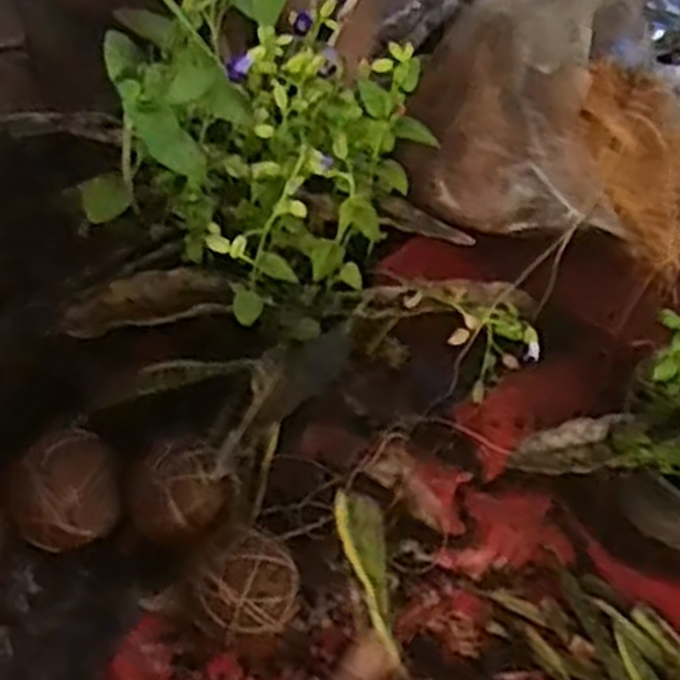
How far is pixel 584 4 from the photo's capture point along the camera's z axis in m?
0.735

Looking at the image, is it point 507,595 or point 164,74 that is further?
point 507,595

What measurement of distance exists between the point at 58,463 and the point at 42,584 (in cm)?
7.9

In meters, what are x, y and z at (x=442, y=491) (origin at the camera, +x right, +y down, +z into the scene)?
(0.072, 0.106, 0.722)

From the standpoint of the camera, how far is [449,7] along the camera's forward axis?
92.8cm

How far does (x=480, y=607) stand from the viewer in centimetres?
69.5

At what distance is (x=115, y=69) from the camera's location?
57.5 cm

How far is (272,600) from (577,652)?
0.203 metres

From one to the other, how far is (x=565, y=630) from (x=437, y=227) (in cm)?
28.7

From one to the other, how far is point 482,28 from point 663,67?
311 millimetres

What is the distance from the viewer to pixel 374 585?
440 millimetres

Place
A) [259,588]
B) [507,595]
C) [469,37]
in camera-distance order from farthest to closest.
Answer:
[469,37] > [507,595] > [259,588]

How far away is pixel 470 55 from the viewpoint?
2.491 feet

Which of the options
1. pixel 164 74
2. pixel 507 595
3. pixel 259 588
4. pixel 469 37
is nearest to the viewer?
pixel 164 74

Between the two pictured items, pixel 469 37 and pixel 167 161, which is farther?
pixel 469 37

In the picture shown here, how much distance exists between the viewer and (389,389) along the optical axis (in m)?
0.800

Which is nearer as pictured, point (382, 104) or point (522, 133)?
point (382, 104)

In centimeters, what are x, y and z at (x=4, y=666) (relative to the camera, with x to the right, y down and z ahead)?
(-20.7, 20.1, 64.4)

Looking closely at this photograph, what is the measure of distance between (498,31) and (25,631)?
534 mm

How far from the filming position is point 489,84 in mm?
726

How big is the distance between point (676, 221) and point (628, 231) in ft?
0.146

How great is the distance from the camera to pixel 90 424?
0.684 m

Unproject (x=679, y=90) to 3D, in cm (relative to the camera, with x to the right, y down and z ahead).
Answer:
(33.4, -24.5, 97.8)
